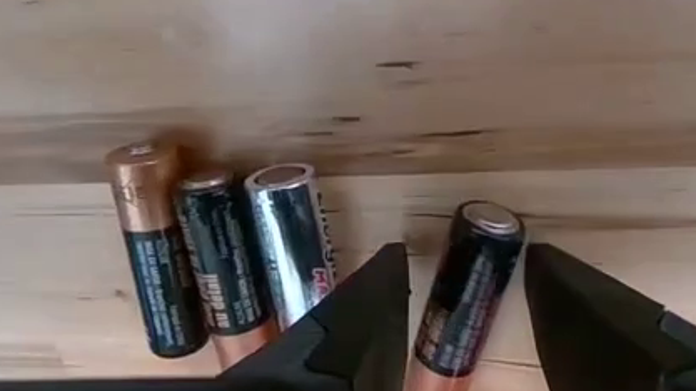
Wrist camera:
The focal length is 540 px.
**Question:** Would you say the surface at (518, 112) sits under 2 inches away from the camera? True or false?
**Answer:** False.

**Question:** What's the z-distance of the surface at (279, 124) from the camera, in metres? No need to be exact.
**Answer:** The camera is 0.11 metres from the surface at (279, 124).

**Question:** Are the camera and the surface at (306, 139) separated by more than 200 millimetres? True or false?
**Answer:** False.

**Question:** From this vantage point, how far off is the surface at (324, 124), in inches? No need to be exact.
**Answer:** It's 4 inches away.

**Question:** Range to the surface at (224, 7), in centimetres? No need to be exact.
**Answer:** 10 centimetres or so.

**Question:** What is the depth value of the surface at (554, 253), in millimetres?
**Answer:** About 95 millimetres from the camera.

